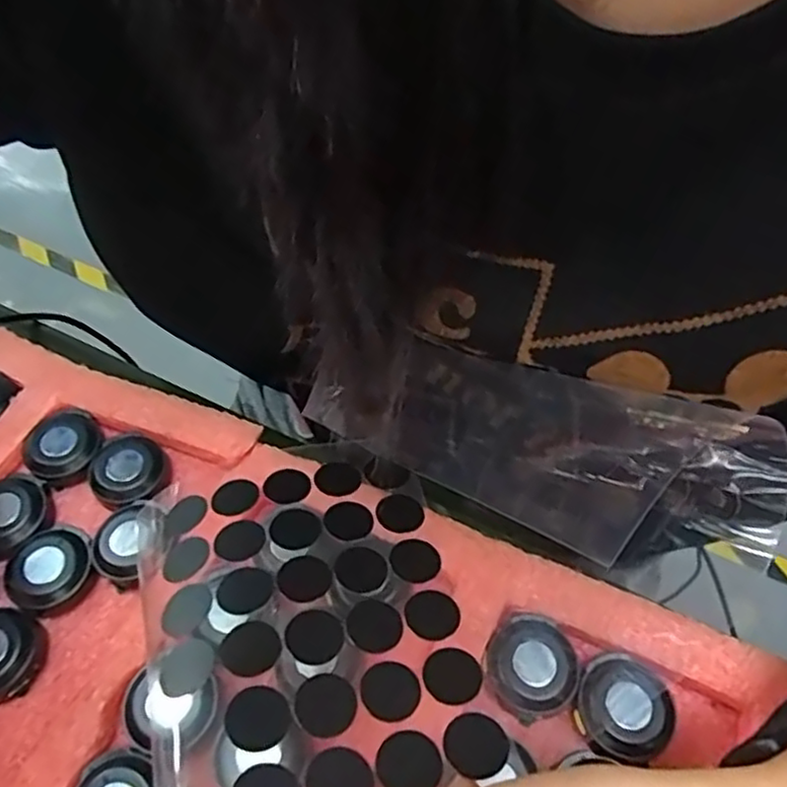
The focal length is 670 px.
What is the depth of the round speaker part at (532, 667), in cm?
21.2
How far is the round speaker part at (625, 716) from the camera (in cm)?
20.5
